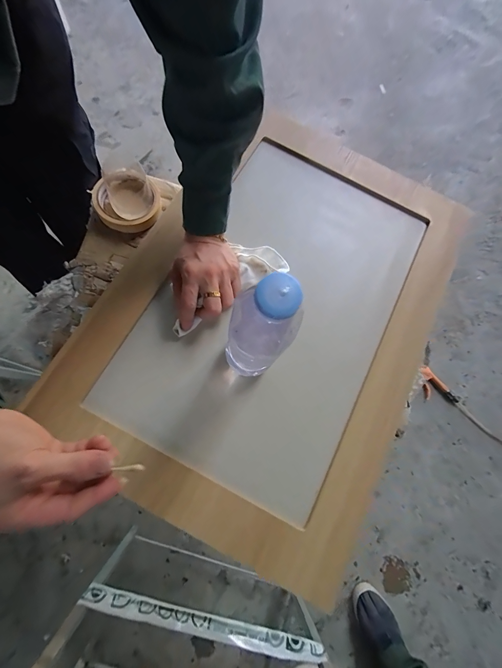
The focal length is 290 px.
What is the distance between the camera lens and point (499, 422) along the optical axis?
101.5 cm

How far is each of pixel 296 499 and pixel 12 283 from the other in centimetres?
115.3

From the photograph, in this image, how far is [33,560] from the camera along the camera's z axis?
792 millimetres

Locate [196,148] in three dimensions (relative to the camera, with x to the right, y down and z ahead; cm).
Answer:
(-5.5, -19.1, 29.8)

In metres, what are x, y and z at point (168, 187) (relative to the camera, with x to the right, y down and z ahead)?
(-0.132, -0.234, 0.463)

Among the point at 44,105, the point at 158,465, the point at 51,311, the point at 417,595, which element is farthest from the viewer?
the point at 417,595

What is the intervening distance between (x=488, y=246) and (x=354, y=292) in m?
1.21

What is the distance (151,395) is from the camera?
1.191 feet

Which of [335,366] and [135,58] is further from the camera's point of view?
[135,58]

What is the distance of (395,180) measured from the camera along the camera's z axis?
1.565 feet

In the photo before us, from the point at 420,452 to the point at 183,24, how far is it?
1182 mm

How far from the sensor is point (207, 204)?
13.42 inches

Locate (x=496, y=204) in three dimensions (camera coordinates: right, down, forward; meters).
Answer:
(1.119, -0.593, 1.325)

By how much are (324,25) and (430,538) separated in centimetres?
244.0

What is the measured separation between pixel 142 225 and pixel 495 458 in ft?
4.23

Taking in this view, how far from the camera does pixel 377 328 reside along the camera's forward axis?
414mm

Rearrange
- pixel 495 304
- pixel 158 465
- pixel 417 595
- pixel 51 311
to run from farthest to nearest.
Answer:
1. pixel 495 304
2. pixel 417 595
3. pixel 51 311
4. pixel 158 465

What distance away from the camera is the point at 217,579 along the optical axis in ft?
2.80

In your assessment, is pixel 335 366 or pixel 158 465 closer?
pixel 158 465

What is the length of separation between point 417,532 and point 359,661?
0.38m

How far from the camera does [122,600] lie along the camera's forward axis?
0.56 m

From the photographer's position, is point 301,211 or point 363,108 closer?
point 301,211

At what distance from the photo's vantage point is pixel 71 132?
0.47 meters
